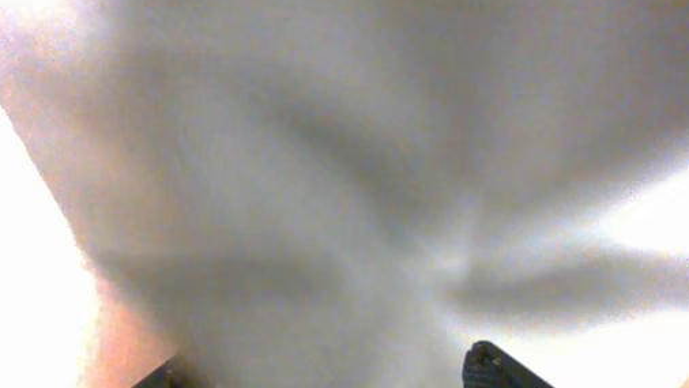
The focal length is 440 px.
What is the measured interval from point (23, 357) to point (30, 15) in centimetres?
9.4

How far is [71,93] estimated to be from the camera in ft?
0.31

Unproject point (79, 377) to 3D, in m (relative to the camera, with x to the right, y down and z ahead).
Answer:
(-0.081, 0.056, 0.132)

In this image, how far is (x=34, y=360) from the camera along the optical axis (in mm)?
124

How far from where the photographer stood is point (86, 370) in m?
0.13

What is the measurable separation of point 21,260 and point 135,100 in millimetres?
51

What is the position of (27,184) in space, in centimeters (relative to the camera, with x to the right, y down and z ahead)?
(-7.3, -0.2, 10.1)

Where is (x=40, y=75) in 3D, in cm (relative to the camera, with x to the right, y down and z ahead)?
(-6.4, -2.5, 9.2)

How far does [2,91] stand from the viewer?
0.298 ft

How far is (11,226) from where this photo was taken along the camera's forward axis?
104mm

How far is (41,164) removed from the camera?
0.329ft

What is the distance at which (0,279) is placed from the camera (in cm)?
10.9

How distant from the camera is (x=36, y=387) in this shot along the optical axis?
0.13m

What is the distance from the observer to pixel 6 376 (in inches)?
4.87
